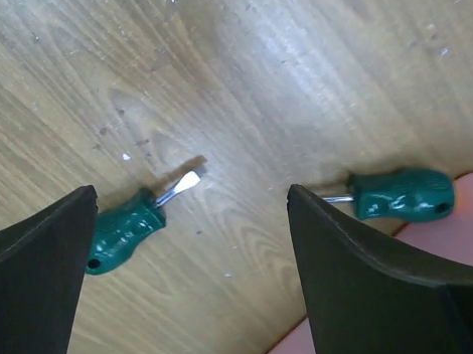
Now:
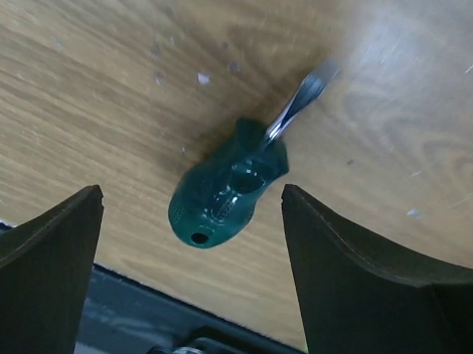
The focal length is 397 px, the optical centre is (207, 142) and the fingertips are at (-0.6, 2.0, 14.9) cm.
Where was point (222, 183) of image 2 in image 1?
[121, 224]
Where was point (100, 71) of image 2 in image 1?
[57, 133]
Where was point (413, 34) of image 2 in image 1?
[247, 162]
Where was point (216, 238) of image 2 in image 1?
[103, 267]
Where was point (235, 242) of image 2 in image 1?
[102, 285]
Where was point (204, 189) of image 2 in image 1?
[107, 228]
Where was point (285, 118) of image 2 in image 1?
[170, 194]
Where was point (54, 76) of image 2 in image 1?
[19, 127]
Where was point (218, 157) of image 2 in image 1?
[119, 209]
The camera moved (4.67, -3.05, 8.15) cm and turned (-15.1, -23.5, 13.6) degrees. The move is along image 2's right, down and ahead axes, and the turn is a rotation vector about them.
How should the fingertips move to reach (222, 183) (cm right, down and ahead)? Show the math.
In image 1: (121, 224)
Lens distortion: small
With the camera's turn undone = (121, 224) rotated by (15.1, 23.5, -13.6) degrees = (295, 116)
Parallax in x = 295 − 222 = 73 px
Pixels from centre = 295 − 207 = 88 px
Depth = (focal length × move right − pixels from centre × move ahead) ÷ parallax = (397 × 4.67 − 88 × 8.15) ÷ 73 = (1853.99 − 717.2) ÷ 73 = 1136.79 ÷ 73 = 15.6 cm
Right of the camera = (x − centre x) × depth ÷ focal length = (222 − 207) × 15.6 ÷ 397 = 0.6 cm
Down from the camera = (y − centre y) × depth ÷ focal length = (183 − 142) × 15.6 ÷ 397 = 1.6 cm
From the fingertips = (right, down, depth) − fingertips = (0.6, 1.6, 15.6) − (-0.6, 2.0, 14.9) = (1.2, -0.4, 0.7) cm
If I closed now, would that point be between the fingertips? maybe
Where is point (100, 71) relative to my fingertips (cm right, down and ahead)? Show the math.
In image 1: (57, 133)
Lens distortion: small
With the camera's turn undone = (57, 133) rotated by (15.1, 23.5, -13.6) degrees = (214, 45)
Parallax in x = 214 − 100 = 114 px
Pixels from centre = 214 − 207 = 7 px
Depth = (focal length × move right − pixels from centre × move ahead) ÷ parallax = (397 × 4.67 − 7 × 8.15) ÷ 114 = (1853.99 − 57.05) ÷ 114 = 1796.94 ÷ 114 = 15.8 cm
Right of the camera = (x − centre x) × depth ÷ focal length = (100 − 207) × 15.8 ÷ 397 = -4.3 cm
Down from the camera = (y − centre y) × depth ÷ focal length = (71 − 142) × 15.8 ÷ 397 = -2.8 cm
From the fingertips = (right, down, depth) − fingertips = (-4.3, -2.8, 15.8) − (-0.6, 2.0, 14.9) = (-3.7, -4.8, 0.9) cm
If I closed now, would that point be between the fingertips? no
